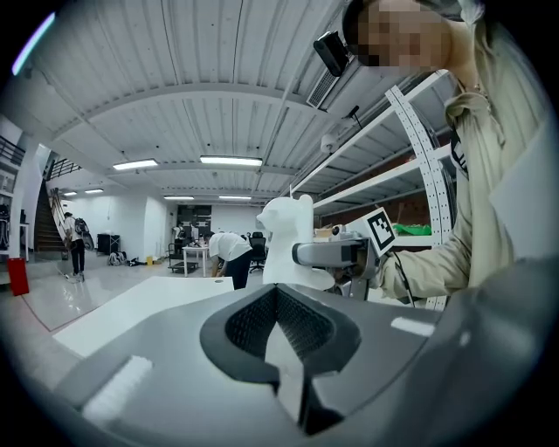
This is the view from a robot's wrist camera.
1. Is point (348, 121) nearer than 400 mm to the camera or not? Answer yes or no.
No.
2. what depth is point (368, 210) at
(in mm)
Around 1531 mm.
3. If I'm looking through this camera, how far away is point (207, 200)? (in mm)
Around 4690 mm.
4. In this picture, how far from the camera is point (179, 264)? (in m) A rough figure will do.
Around 3.35 m.
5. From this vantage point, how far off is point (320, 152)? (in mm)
Around 2380 mm.
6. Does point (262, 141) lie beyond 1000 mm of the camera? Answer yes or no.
Yes.
